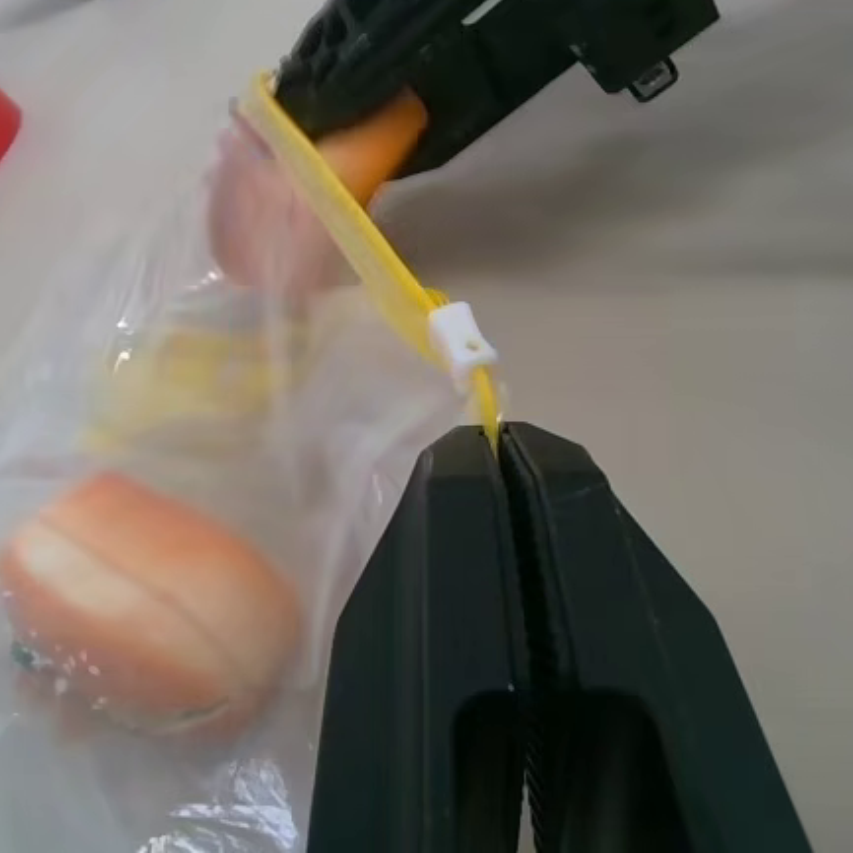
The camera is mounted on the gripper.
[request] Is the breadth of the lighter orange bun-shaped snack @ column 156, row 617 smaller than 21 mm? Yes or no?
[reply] No
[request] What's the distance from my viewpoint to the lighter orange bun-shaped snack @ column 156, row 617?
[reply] Roughly 15.3 cm
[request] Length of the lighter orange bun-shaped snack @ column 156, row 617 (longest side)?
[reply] Roughly 6.3 cm
